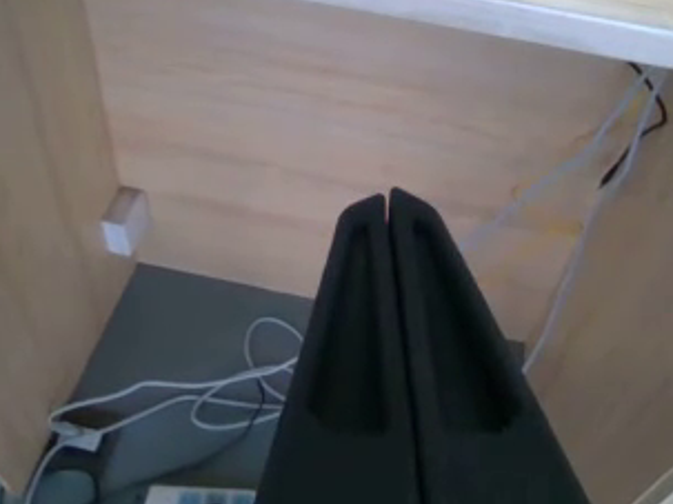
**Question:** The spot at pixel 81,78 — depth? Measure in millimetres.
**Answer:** Approximately 991 millimetres.

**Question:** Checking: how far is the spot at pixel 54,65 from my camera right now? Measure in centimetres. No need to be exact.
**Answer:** Looks like 91 centimetres.

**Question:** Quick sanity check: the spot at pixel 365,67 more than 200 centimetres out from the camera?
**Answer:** No

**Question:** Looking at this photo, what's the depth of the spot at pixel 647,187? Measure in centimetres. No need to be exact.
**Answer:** Estimated at 86 centimetres.

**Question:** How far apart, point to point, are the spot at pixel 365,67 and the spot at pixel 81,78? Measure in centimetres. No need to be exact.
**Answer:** My estimate is 39 centimetres.

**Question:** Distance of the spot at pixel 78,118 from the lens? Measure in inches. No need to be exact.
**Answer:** It's 40 inches away.

